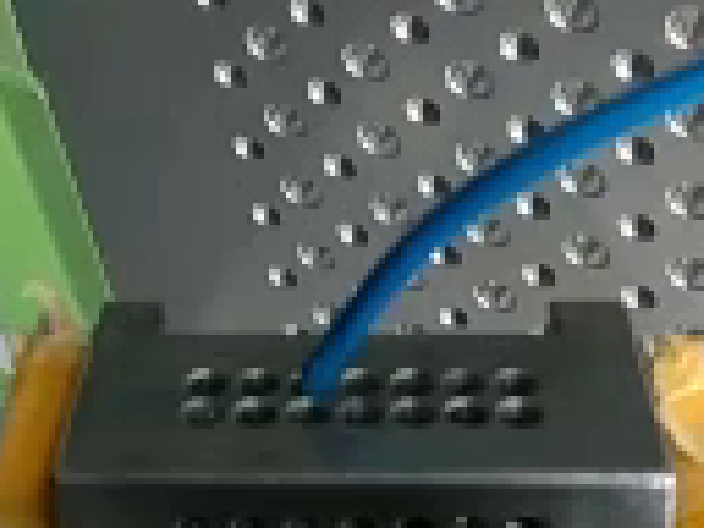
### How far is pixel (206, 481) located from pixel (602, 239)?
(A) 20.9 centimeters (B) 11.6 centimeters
(A) 20.9 centimeters

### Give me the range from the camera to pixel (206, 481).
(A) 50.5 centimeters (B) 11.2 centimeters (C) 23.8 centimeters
(B) 11.2 centimeters

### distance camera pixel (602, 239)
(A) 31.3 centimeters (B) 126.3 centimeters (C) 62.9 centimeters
(A) 31.3 centimeters

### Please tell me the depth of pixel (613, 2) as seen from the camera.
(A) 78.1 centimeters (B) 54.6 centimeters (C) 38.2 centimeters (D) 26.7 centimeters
(D) 26.7 centimeters

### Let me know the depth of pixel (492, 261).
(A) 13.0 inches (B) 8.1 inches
(A) 13.0 inches

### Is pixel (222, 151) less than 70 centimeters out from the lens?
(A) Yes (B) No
(A) Yes

